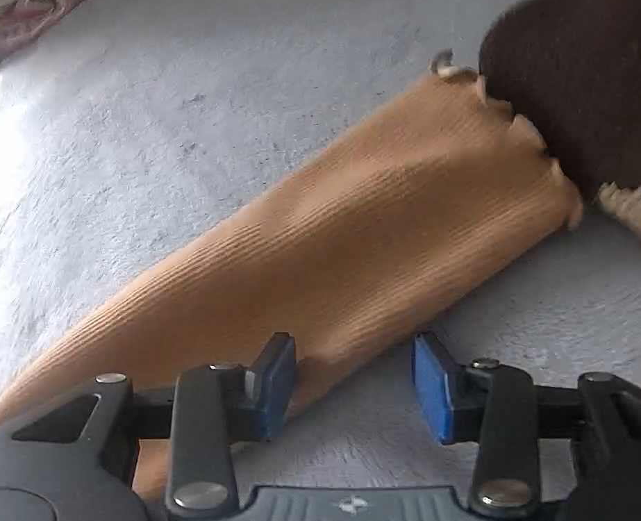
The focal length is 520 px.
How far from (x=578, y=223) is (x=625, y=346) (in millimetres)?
47

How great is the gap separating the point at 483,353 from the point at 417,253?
0.040 metres

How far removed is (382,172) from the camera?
14.2 cm

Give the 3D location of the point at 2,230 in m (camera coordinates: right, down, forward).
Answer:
(-0.220, -0.016, 0.307)

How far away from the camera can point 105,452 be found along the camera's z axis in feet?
0.223

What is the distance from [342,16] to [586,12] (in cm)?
16.5

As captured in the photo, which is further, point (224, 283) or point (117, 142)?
point (117, 142)

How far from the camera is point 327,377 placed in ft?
0.473

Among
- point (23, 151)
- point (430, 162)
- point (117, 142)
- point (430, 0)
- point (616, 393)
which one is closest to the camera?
point (616, 393)

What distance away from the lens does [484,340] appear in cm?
15.4

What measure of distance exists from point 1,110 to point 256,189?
1.247 ft

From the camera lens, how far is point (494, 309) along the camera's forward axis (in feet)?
0.519

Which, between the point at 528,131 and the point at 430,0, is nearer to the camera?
the point at 528,131

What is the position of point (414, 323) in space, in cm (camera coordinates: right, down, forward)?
(2.5, 1.7, 13.8)

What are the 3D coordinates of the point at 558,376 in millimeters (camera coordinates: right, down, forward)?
(70, 36, 139)

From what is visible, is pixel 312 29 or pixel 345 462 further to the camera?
pixel 312 29

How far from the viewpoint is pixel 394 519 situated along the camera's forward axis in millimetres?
55

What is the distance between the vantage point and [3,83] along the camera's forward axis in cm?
48.1

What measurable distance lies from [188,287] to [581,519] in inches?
4.73

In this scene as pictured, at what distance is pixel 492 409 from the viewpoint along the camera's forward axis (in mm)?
79

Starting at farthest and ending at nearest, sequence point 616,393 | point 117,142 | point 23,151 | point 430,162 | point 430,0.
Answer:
1. point 23,151
2. point 117,142
3. point 430,0
4. point 430,162
5. point 616,393

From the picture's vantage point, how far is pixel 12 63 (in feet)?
1.656

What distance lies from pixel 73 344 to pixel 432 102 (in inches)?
5.39
